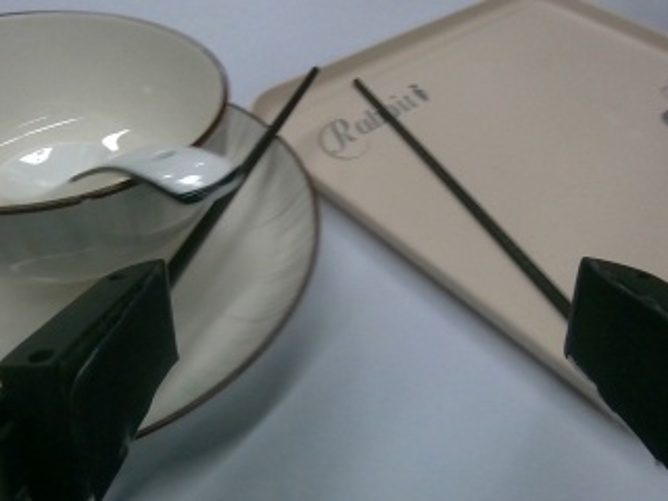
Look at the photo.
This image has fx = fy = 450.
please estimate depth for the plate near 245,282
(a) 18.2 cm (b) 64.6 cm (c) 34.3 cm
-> (a)
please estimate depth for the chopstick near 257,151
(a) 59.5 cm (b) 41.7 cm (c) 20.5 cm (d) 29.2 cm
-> (c)
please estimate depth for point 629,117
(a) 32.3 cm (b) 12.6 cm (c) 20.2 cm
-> (a)
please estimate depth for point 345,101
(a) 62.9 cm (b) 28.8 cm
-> (b)
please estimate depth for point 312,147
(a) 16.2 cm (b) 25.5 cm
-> (b)
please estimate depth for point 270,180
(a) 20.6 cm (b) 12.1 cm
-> (a)
